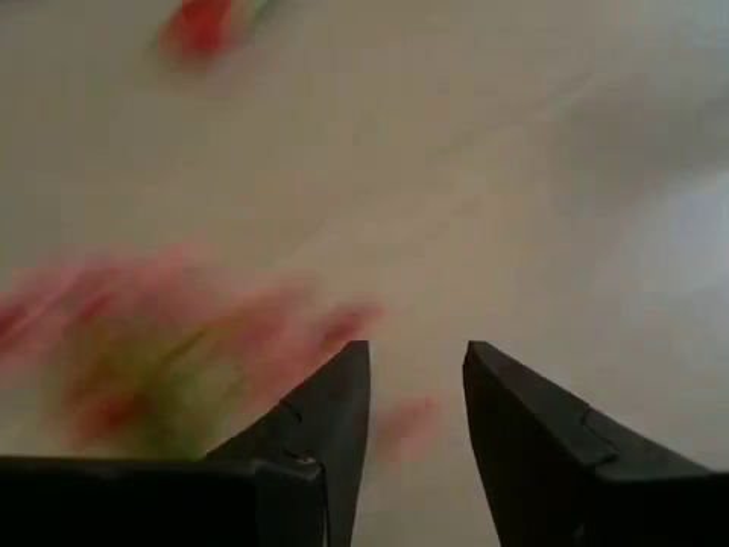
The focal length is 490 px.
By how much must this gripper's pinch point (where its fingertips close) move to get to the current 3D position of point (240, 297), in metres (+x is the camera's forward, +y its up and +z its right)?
(0.178, 0.006, -0.081)

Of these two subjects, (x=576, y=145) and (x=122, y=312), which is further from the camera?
(x=576, y=145)

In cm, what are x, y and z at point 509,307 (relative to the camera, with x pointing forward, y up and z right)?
(31.7, -2.2, 9.3)

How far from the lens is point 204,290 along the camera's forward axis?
285 mm

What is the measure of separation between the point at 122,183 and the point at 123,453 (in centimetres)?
15.4

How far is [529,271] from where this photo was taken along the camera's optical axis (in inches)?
12.82

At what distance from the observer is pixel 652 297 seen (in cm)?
33.6

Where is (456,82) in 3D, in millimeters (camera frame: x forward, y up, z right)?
(357, 138, 66)

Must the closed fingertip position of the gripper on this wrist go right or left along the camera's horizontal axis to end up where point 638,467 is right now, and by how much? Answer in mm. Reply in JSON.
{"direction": "right", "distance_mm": 23}

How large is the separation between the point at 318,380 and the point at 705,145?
1.371ft

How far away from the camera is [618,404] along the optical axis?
31.1 centimetres

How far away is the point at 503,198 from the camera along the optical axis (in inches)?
13.28

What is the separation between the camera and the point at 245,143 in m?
0.31

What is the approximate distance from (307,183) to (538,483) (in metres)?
0.27

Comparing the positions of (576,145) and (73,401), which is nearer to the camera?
(73,401)

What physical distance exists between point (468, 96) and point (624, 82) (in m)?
0.13

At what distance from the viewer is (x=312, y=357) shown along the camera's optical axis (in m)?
0.29

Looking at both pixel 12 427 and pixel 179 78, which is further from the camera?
pixel 179 78

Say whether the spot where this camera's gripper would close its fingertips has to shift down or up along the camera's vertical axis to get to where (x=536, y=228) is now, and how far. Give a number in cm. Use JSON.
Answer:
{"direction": "up", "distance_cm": 5.0}

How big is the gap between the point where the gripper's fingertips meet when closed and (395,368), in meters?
0.19

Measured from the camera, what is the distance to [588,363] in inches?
12.41

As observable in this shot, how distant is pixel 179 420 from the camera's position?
26.5 cm

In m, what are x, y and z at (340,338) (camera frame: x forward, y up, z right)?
(0.292, -0.038, -0.014)

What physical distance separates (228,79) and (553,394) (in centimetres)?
30.9

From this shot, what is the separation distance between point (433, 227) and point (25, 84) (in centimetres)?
26.7
